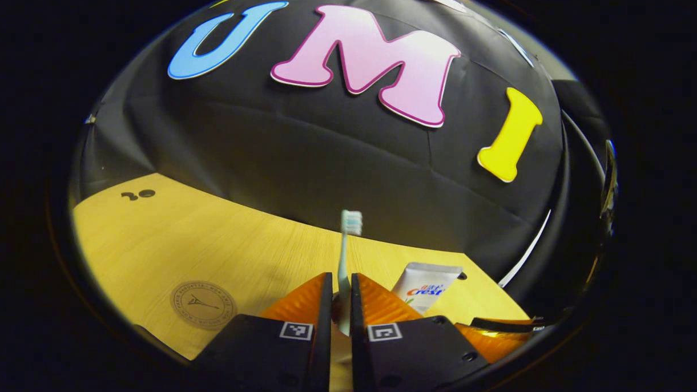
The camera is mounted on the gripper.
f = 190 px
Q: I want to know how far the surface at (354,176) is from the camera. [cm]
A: about 38.2 centimetres
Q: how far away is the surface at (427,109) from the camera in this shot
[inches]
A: about 12.5 inches
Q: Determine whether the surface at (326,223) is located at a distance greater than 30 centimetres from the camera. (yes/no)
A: yes
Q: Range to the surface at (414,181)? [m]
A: about 0.391 metres
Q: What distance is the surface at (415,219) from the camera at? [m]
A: about 0.442 metres
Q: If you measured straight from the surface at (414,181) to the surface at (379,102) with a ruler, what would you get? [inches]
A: about 8.2 inches
